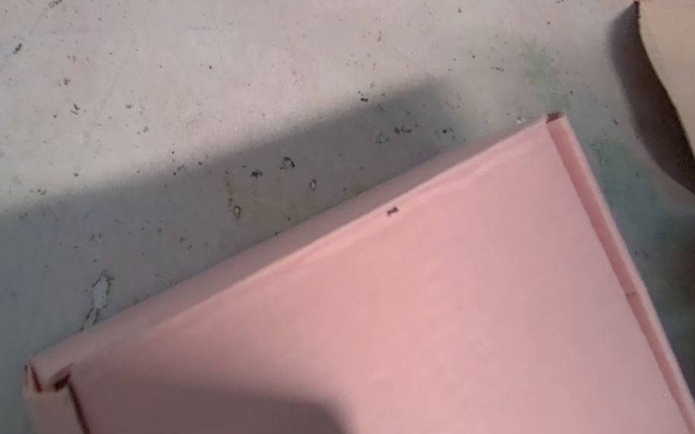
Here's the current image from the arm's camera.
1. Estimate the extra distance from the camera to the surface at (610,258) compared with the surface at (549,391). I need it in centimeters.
2.7 cm
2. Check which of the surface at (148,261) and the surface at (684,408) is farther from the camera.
the surface at (684,408)
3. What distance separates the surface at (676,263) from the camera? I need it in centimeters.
27.2 cm
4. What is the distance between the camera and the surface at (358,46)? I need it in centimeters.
18.5 cm
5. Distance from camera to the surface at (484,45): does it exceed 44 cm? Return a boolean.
false
